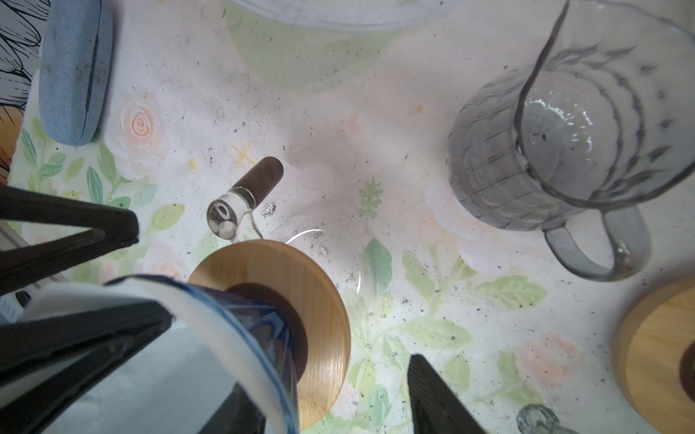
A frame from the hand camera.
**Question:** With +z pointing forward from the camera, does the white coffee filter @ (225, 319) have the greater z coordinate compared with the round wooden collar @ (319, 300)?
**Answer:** no

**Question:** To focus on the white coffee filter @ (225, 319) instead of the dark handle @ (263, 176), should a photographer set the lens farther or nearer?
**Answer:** nearer

